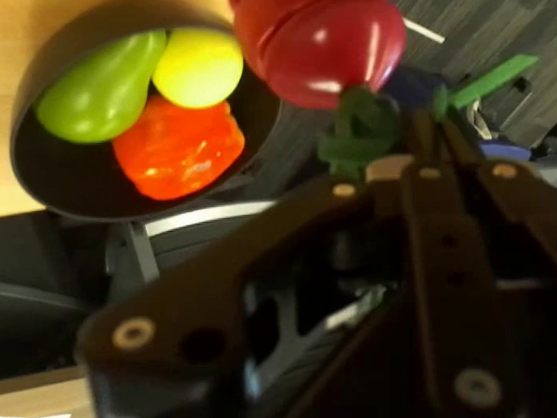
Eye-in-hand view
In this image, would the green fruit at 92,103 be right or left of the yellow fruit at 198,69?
left
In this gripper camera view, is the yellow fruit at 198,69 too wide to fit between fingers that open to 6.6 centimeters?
nope
